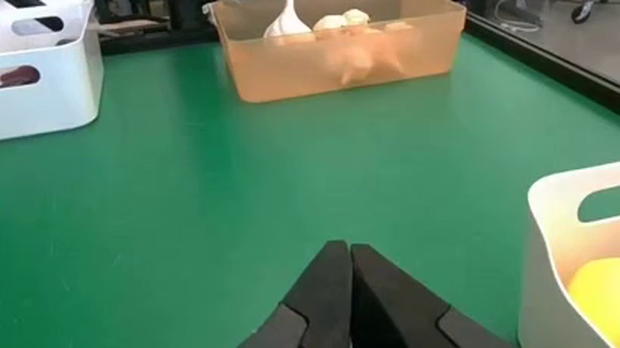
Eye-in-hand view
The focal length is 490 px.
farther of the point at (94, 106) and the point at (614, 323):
The point at (94, 106)
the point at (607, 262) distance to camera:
21.2 cm
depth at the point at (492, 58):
57.0 cm
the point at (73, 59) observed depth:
44.0 cm
